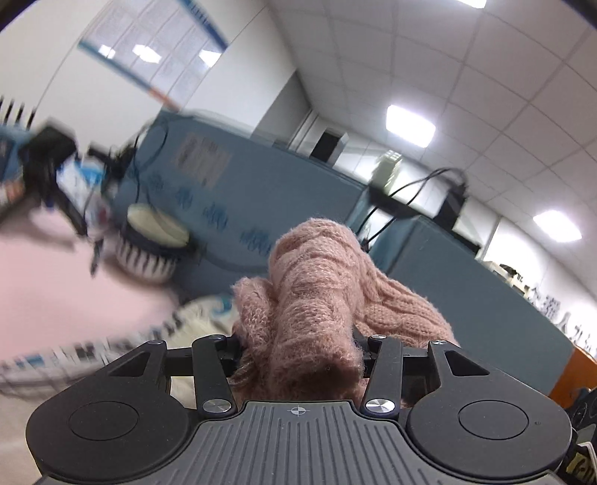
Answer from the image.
Estimate depth: the surface at [154, 319].
[a] 0.140 metres
[b] 0.303 metres
[c] 0.206 metres
[d] 0.095 metres

[b]

Estimate the distance between the camera and the surface at [364, 55].
[a] 2.070 metres
[b] 11.545 metres
[c] 6.510 metres
[d] 3.671 metres

[a]

depth of the surface at [91, 312]
[a] 0.331 metres
[b] 0.234 metres
[c] 0.469 metres
[d] 0.665 metres

[b]

With the surface at [187, 191] as zero, what's the depth of the surface at [221, 113]?
[a] 1.908 metres
[b] 6.187 metres
[c] 3.436 metres

[a]

How far back from the lens is the surface at [339, 202]?
[a] 0.366 metres
[b] 0.222 metres

[a]

